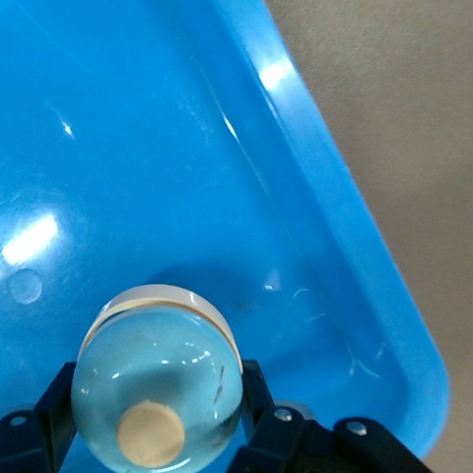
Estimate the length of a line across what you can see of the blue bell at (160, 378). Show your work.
Physical size ≈ 5.7 cm
Edge pixels: (73, 378), (241, 378)
Size in pixels = 241 − 73 = 168 px
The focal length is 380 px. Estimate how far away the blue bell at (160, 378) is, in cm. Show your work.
Depth = focal length × physical size ÷ size in pixels = 380 × 5.7 ÷ 168 = 12.9 cm
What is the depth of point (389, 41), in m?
0.154
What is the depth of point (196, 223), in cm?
16.7
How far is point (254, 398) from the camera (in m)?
0.125
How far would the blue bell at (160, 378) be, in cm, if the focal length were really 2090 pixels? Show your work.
Depth = focal length × physical size ÷ size in pixels = 2090 × 5.7 ÷ 168 = 70.9 cm
